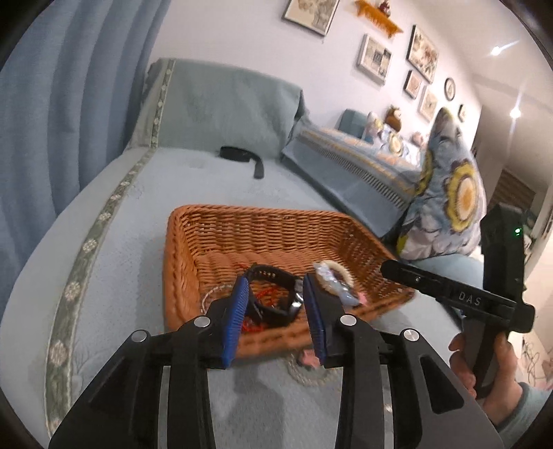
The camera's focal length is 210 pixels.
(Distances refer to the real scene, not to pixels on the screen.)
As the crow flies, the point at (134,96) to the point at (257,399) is 1149 millimeters.
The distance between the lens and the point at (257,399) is 137 millimeters.
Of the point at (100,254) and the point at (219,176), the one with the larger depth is the point at (219,176).
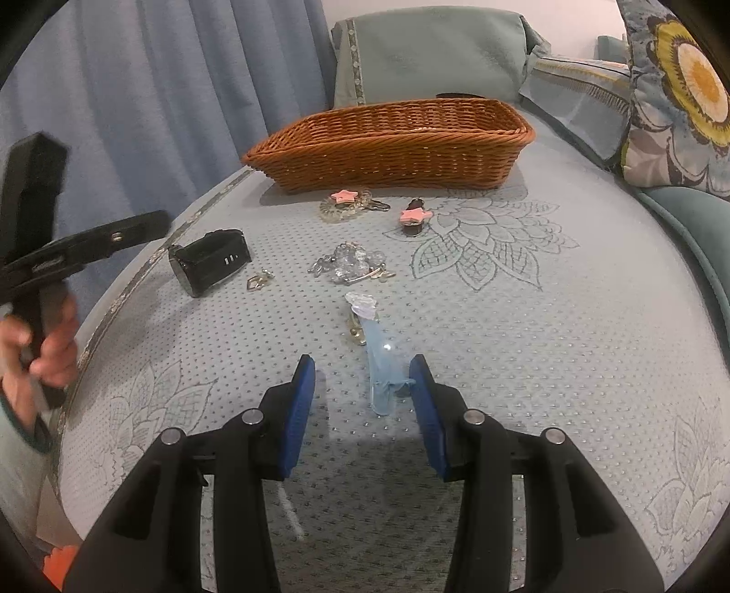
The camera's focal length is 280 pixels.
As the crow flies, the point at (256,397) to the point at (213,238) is 148 millimeters.
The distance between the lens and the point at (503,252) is 170 millimeters.
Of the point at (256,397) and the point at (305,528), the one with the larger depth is the point at (256,397).
